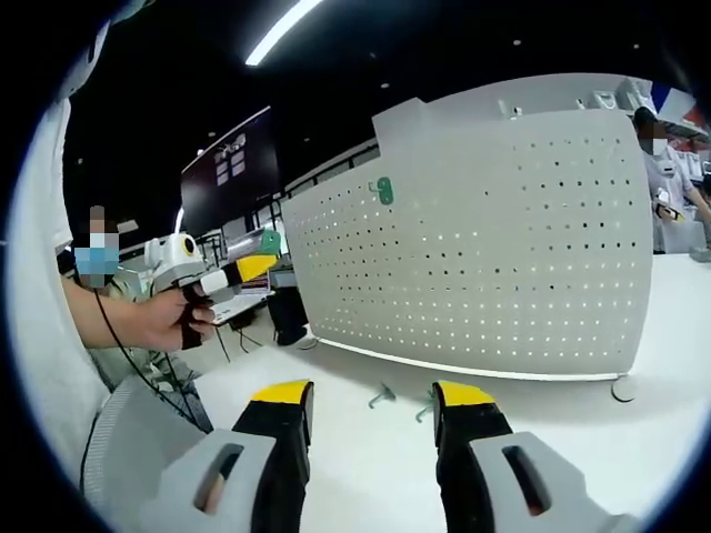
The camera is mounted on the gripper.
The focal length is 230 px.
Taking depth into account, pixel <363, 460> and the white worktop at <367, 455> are 0.8 cm apart.
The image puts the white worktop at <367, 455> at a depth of 22.9 cm.
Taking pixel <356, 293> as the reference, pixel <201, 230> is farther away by 33.2 cm.
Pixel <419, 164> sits 30.8 cm from the camera.
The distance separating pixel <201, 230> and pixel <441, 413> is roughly 105.1 cm.
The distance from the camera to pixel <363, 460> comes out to 22.1 cm.
